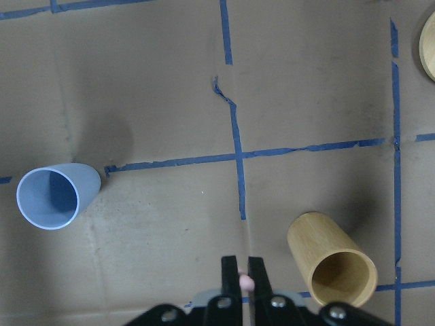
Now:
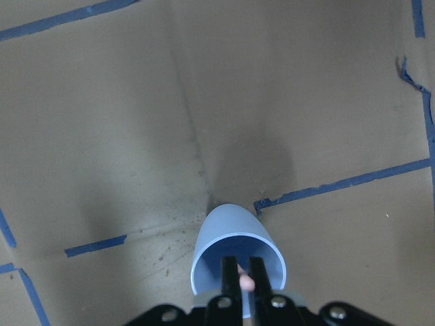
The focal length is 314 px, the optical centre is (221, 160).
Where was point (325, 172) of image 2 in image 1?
[157, 152]
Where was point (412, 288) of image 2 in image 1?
[221, 254]
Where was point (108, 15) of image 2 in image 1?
[14, 21]
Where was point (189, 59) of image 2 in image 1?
[65, 57]
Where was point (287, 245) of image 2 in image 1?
[126, 203]
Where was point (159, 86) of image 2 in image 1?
[43, 73]
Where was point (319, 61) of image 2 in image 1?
[155, 71]
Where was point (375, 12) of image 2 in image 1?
[196, 42]
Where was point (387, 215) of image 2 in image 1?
[202, 192]
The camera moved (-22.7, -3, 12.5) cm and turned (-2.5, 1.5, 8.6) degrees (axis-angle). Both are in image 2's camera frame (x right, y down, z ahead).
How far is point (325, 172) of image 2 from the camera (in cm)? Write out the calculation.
Same point in image 1: (157, 152)
Lens distortion: small
Without the rotation = (157, 152) rotated by (2.5, -1.5, -8.6) degrees = (147, 149)
Shift in x = 147 - 325 = -178 px
Pixels from centre = 147 - 221 = -74 px
Depth = (focal length · move right - pixels from centre · move ahead) / shift = (314 · (-22.7) - (-74) · 12.5) / (-178) = (-7127.8 - (-925)) / (-178) = -6202.8 / (-178) = 34.8 cm
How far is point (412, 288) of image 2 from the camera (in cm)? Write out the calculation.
Same point in image 1: (221, 254)
Lens distortion: small
Without the rotation = (221, 254) rotated by (2.5, -1.5, -8.6) degrees = (226, 239)
Shift in x = 226 - 412 = -186 px
Pixels from centre = 226 - 221 = 5 px
Depth = (focal length · move right - pixels from centre · move ahead) / shift = (314 · (-22.7) - 5 · 12.5) / (-186) = (-7127.8 - 62.5) / (-186) = -7190.3 / (-186) = 38.7 cm
